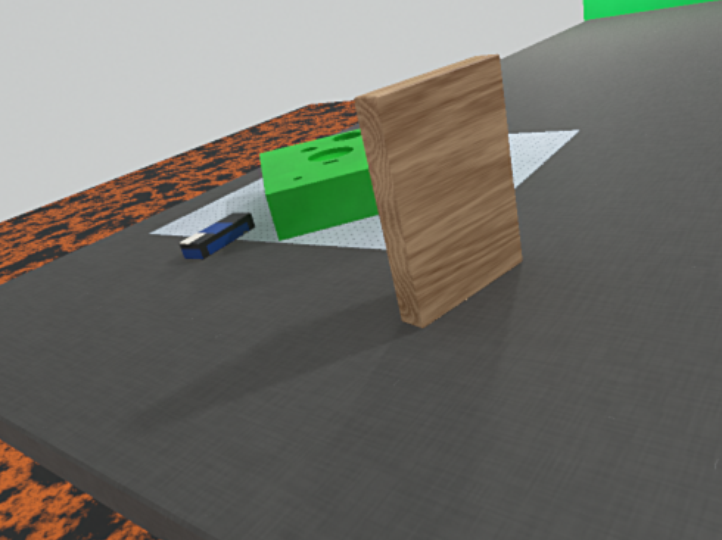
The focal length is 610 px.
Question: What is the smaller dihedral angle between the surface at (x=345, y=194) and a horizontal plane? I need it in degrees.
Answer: 90 degrees

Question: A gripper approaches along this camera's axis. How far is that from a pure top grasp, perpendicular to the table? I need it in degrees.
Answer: 67 degrees

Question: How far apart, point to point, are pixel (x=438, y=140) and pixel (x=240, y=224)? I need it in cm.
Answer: 32 cm

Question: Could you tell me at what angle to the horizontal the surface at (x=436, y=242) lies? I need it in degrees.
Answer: 90 degrees

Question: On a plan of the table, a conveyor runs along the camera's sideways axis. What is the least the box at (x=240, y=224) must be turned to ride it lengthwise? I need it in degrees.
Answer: 59 degrees

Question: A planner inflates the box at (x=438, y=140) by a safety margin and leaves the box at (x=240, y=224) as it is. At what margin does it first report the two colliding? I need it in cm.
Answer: 27 cm

